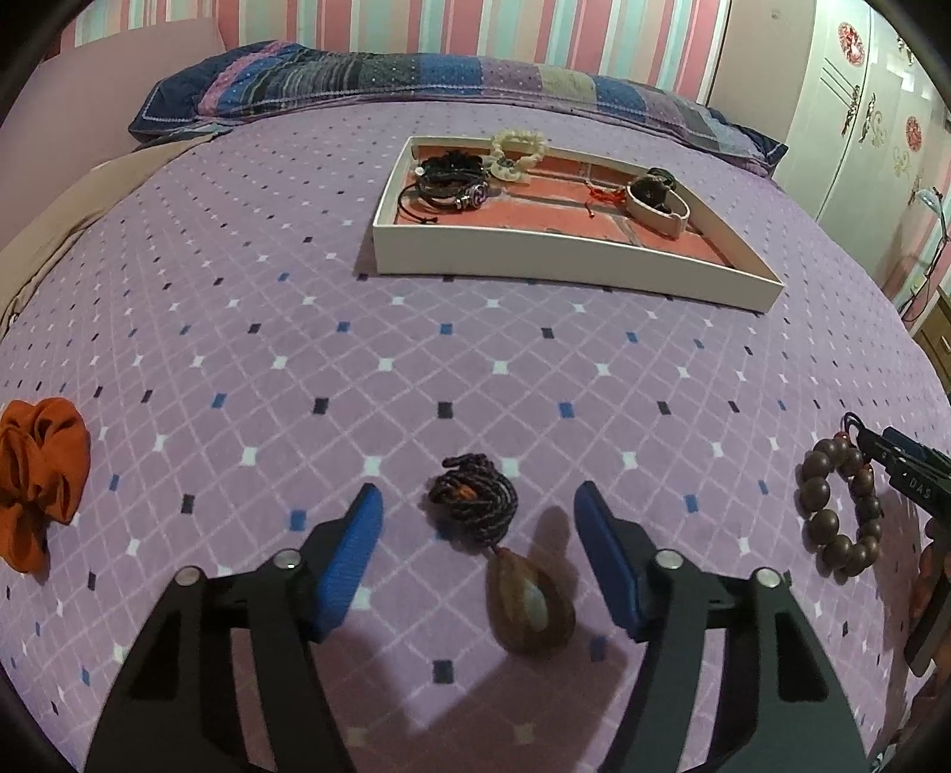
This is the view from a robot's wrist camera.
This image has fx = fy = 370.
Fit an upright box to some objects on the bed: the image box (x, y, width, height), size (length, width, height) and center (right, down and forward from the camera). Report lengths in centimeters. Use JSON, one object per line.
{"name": "brown pendant necklace", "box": [429, 454, 147, 202], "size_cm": [7.7, 2.5, 1.6], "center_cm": [0.8, 5.5, 11.1]}

